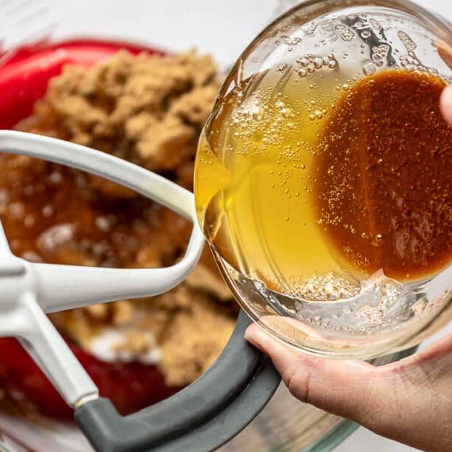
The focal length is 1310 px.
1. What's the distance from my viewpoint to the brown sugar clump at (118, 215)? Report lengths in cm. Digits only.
53.2
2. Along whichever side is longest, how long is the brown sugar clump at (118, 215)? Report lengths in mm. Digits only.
129
